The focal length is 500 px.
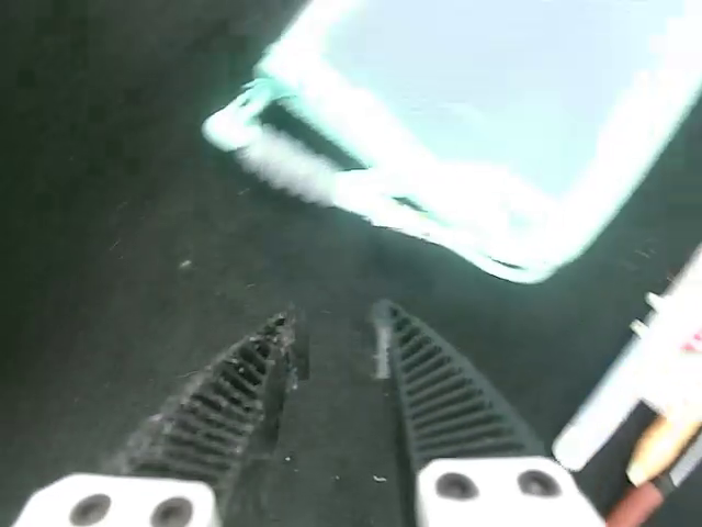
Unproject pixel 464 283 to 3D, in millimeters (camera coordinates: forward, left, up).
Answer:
(198, -47, -10)

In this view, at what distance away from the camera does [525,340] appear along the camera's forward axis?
20.3 centimetres

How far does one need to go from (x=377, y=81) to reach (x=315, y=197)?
0.159 feet

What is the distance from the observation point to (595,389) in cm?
20.8

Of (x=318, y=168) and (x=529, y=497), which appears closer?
(x=529, y=497)

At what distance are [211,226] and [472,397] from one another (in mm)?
122

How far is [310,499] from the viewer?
0.654 ft

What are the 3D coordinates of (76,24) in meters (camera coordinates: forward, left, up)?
(0.174, 0.093, 0.081)

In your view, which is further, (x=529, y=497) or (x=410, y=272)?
(x=410, y=272)

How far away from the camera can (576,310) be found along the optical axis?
0.668ft

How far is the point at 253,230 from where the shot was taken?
18.7 cm

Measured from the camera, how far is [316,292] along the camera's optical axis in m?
0.192

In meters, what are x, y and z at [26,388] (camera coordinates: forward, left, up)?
(0.183, 0.116, -0.048)

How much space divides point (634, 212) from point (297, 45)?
14.8 centimetres

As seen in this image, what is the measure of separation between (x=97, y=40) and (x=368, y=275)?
12.8 cm

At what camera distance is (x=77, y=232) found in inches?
7.10

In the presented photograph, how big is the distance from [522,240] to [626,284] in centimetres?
5.0

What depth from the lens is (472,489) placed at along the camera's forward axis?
3.06 inches

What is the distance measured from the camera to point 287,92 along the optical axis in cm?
18.2

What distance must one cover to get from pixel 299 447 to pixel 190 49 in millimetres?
154
